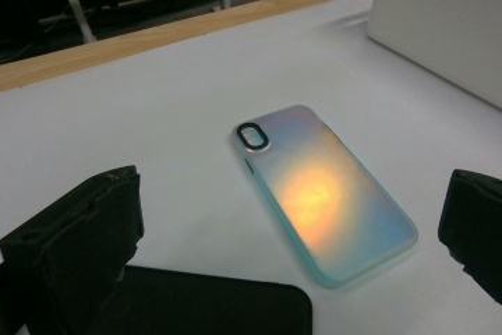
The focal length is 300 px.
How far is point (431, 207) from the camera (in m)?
0.214
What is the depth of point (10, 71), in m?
0.339
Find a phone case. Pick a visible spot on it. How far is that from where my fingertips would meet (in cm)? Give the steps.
Where the fingertips would meet: pixel (287, 188), depth ≈ 11.4 cm
Phone case: pixel (324, 194), depth ≈ 20.7 cm
Ahead = object depth − fingertip depth = 20.7 − 11.4 = 9.3 cm
Right of the fingertips ≈ 3.3 cm
Down from the fingertips ≈ 1.1 cm
Distance = √(ahead² + right² + down²) = √(9.3² + 3.3² + 1.1²) = 9.9 cm
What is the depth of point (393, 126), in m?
0.269
